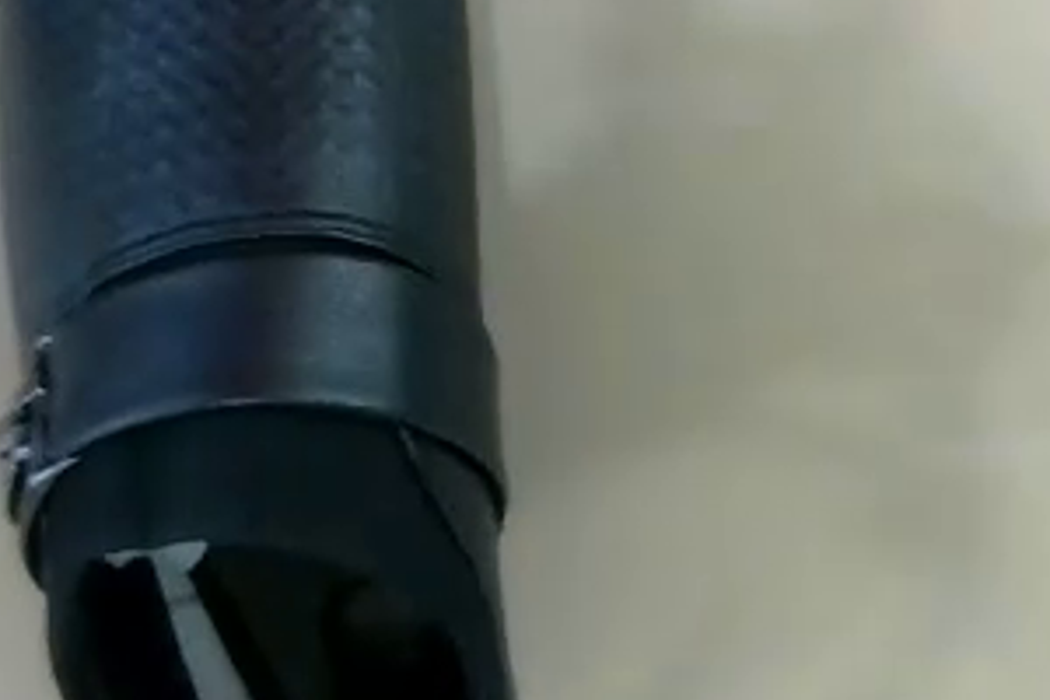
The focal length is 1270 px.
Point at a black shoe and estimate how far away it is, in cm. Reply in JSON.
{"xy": [253, 425], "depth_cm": 15.8}
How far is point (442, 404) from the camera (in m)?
0.171
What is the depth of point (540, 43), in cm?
23.4
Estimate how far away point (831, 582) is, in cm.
27.4
